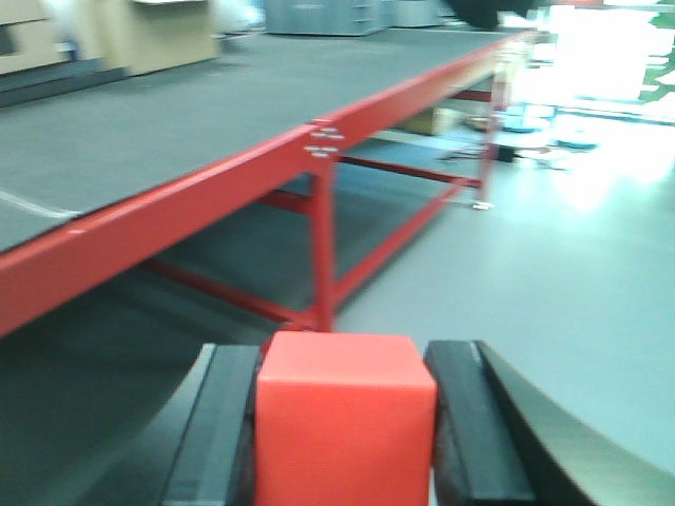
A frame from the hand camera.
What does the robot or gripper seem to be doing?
Holding or moving a red block
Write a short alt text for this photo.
A gripper's dark fingers hold a red block in front of a long, dark-topped table in a bright room.
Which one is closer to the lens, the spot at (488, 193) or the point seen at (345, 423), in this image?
the point seen at (345, 423)
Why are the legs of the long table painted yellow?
The table's legs are red, not yellow.
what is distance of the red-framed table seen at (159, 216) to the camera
90 cm
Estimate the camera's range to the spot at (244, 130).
120 cm
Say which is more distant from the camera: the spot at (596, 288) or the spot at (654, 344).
the spot at (596, 288)
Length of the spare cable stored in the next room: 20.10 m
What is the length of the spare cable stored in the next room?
20.10 m
